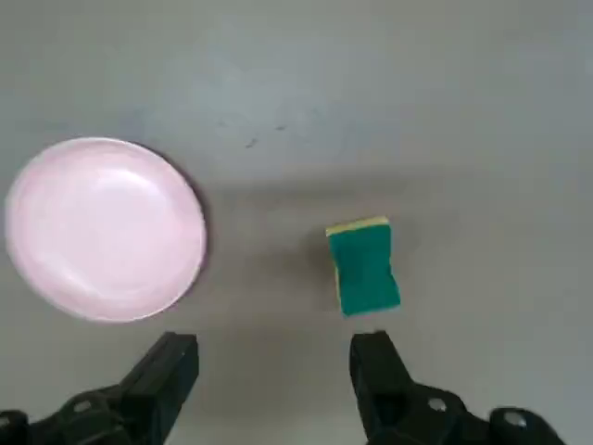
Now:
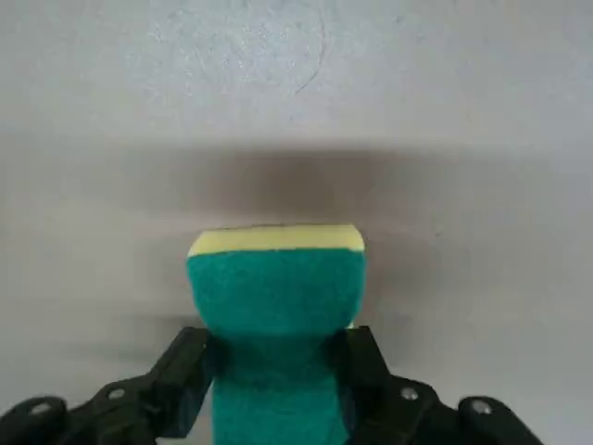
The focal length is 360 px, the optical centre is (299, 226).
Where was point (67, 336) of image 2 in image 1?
[272, 280]
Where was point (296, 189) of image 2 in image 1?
[358, 205]
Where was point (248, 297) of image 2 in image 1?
[352, 244]
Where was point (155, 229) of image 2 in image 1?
[306, 229]
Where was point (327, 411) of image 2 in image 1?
[384, 284]
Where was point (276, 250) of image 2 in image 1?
[359, 227]
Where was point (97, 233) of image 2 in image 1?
[284, 234]
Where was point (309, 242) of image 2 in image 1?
[369, 223]
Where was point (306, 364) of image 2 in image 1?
[374, 266]
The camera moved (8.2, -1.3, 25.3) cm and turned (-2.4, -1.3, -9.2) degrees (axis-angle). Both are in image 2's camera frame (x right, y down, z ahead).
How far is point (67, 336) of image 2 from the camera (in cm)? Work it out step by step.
In image 1: (272, 280)
Lens distortion: small
Corrected for the turn = (272, 280) rotated by (2.4, 1.3, 9.2) degrees = (273, 260)
Parallax in x = 273 - 67 = 206 px
Pixels from centre = 273 - 299 = -26 px
Depth = (focal length * move right - pixels from centre * move ahead) / parallax = (360 * 8.2 - (-26) * 25.3) / 206 = (2952 - (-657.8)) / 206 = 3609.8 / 206 = 17.5 cm
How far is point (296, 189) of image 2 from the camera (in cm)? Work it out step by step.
In image 1: (358, 205)
Lens distortion: small
Corrected for the turn = (358, 205) rotated by (2.4, 1.3, 9.2) degrees = (370, 200)
Parallax in x = 370 - 296 = 74 px
Pixels from centre = 370 - 299 = 71 px
Depth = (focal length * move right - pixels from centre * move ahead) / parallax = (360 * 8.2 - 71 * 25.3) / 74 = (2952 - 1796.3) / 74 = 1155.7 / 74 = 15.6 cm
